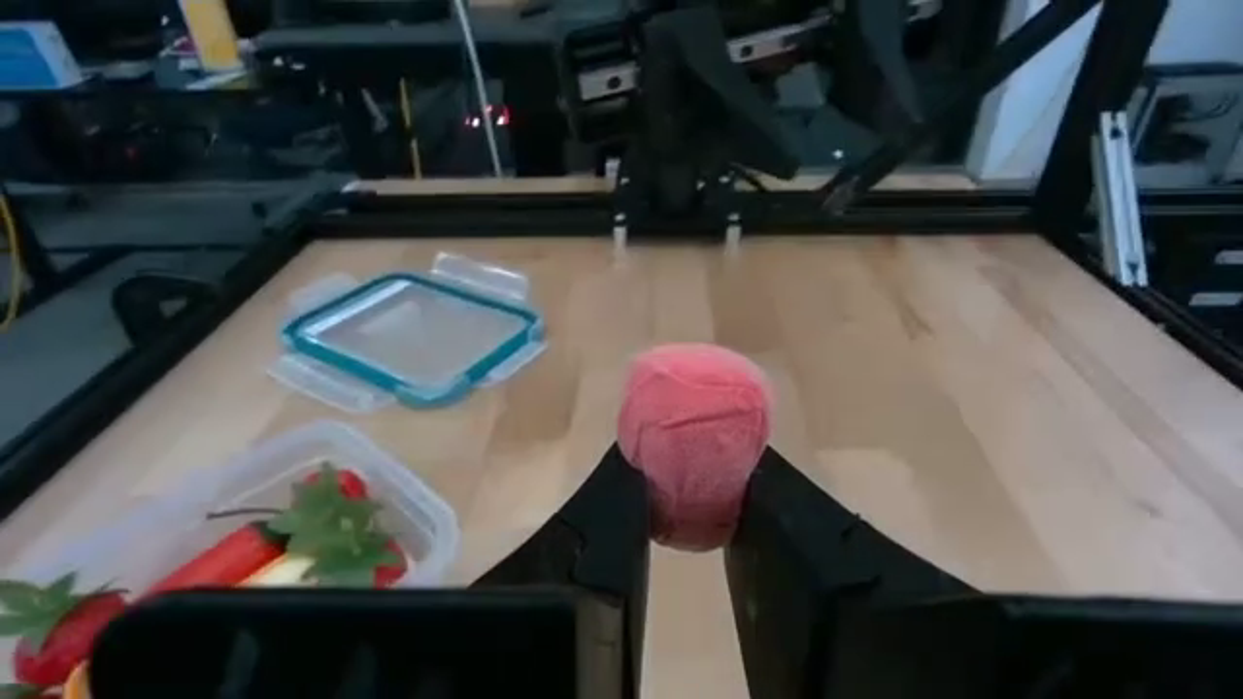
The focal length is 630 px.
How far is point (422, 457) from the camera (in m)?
0.356
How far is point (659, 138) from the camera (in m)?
0.284
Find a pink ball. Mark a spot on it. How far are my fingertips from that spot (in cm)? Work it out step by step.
Where the fingertips would meet: at (685, 466), depth: about 11.0 cm
Pink ball: at (694, 437), depth: about 8.7 cm
Ahead = object depth - fingertip depth = 8.7 - 11.0 = -2.3 cm
Right of the fingertips: about -0.1 cm
Down from the fingertips: about -0.8 cm
Straight-line distance = sqrt(ahead^2 + right^2 + down^2) = sqrt((-2.3)^2 + (-0.1)^2 + (-0.8)^2) = 2.4 cm
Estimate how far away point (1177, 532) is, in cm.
30.2
